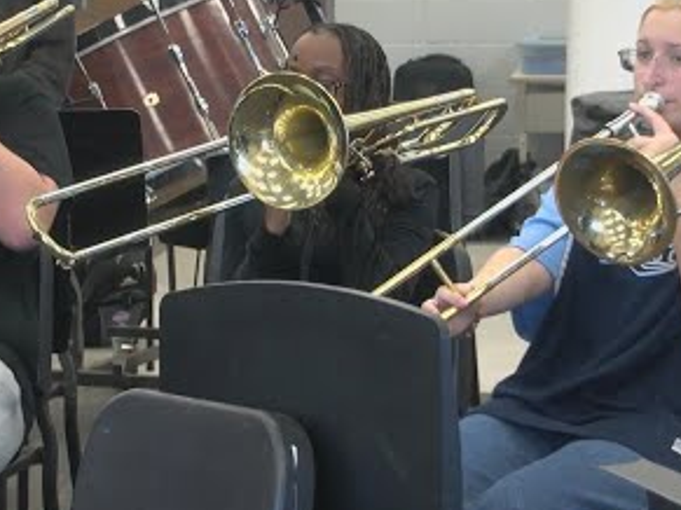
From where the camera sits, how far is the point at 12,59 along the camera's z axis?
13.1 feet

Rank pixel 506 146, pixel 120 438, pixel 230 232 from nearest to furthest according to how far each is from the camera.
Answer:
pixel 120 438, pixel 230 232, pixel 506 146

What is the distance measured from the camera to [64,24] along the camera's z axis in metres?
3.97

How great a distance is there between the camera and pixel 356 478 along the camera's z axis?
6.98 ft

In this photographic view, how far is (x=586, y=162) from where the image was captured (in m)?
2.80

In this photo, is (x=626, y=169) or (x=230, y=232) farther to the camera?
(x=230, y=232)

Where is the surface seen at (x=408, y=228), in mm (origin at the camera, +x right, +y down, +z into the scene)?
(110, -44, 3139)

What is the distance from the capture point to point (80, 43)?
177 inches

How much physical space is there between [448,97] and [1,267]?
0.83m

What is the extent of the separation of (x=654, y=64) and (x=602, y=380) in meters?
0.47

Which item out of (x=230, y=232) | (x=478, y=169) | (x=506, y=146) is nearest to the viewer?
(x=230, y=232)

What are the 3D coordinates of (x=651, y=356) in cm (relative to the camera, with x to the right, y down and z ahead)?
(44, 14, 276)

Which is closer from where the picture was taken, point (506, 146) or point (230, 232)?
point (230, 232)

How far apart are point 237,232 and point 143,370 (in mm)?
2407

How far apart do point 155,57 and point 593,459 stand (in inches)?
85.8

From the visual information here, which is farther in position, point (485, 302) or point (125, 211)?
point (125, 211)

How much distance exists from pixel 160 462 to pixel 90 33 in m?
2.69

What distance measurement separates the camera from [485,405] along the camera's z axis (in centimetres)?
296

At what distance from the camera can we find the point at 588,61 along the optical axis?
20.4ft

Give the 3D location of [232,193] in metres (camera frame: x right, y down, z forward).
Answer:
(-0.21, -0.12, 3.68)

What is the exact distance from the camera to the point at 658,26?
2842mm

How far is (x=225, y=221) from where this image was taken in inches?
133

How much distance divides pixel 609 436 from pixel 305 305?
73cm
